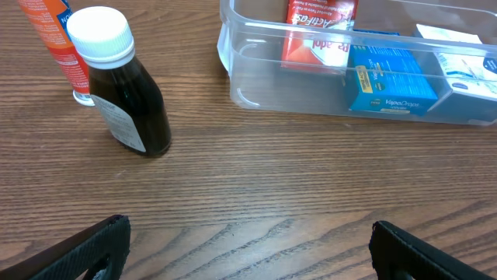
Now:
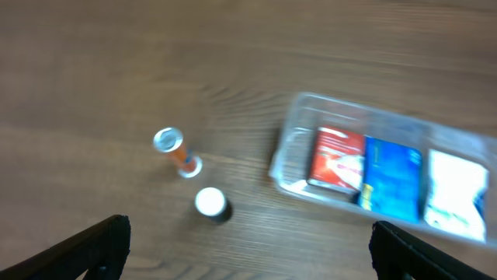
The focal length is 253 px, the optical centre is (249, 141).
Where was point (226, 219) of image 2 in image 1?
[163, 152]
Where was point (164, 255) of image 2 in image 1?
[39, 230]
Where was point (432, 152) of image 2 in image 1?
[418, 27]
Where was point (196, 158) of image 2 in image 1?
hidden
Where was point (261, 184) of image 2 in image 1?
[210, 101]
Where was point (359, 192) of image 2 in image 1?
[350, 72]
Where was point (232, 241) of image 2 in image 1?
[175, 182]
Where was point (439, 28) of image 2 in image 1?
out of view
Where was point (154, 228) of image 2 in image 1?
[20, 187]
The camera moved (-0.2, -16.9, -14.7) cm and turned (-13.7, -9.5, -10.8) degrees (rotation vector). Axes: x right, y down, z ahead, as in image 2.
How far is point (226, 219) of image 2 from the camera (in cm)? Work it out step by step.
Match in image 1: (163, 152)
Lens distortion: small
With the camera's turn undone = (163, 152) rotated by (13.7, 9.5, 10.8) degrees = (211, 80)
Disparity in y = 80 - 219 = -139 px
Pixels from centre = 80 - 141 = -61 px
Depth = (focal length * move down - pixels from centre * move ahead) / disparity = (253 * (-16.9) - (-61) * (-14.7)) / (-139) = (-4275.7 - 896.7) / (-139) = -5172.4 / (-139) = 37.2 cm
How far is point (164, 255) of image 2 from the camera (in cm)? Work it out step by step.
Match in image 1: (39, 230)
Lens distortion: small
With the camera's turn undone = (39, 230) rotated by (13.7, 9.5, 10.8) degrees = (102, 129)
Disparity in y = 129 - 255 = -126 px
Pixels from centre = 129 - 141 = -12 px
Depth = (focal length * move down - pixels from centre * move ahead) / disparity = (253 * (-16.9) - (-12) * (-14.7)) / (-126) = (-4275.7 - 176.4) / (-126) = -4452.1 / (-126) = 35.3 cm
